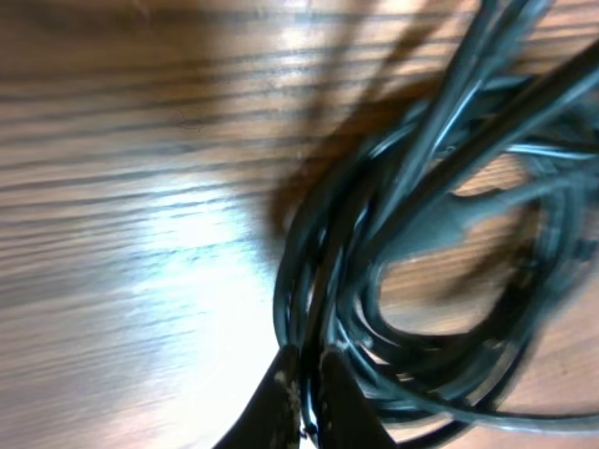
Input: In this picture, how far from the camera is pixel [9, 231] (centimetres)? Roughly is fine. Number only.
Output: 10
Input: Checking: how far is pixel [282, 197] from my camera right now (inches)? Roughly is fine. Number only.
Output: 5
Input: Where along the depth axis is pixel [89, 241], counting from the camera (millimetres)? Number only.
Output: 111
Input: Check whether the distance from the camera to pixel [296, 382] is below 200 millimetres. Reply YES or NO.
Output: YES.
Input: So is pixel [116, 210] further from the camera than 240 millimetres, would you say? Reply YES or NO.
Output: NO.
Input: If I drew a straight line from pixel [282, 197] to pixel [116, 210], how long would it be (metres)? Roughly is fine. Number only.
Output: 0.04
